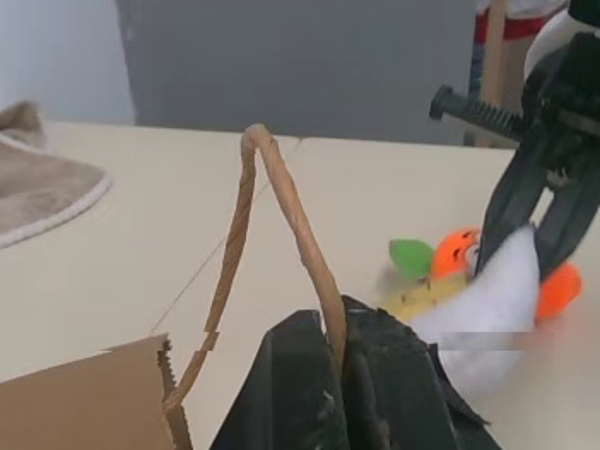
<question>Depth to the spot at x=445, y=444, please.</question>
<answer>6.2 centimetres</answer>
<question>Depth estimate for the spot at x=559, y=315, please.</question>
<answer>41.1 centimetres</answer>
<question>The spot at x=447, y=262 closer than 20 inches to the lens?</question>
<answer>Yes</answer>
